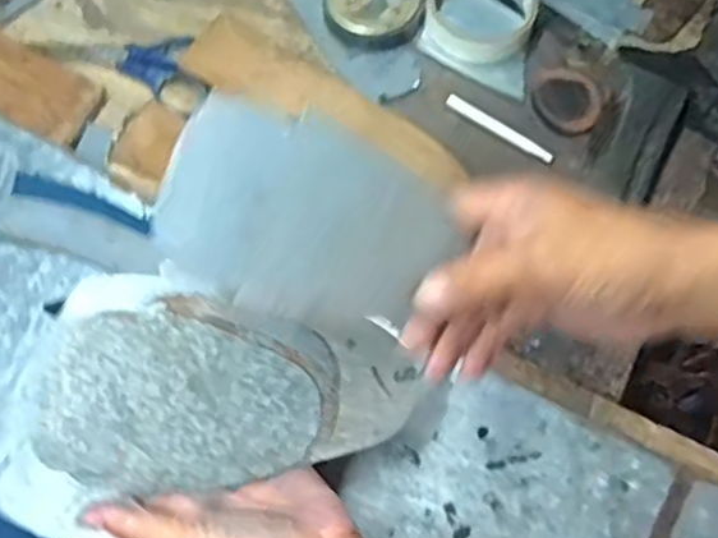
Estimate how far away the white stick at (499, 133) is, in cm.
64.1
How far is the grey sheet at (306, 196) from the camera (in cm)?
40.7
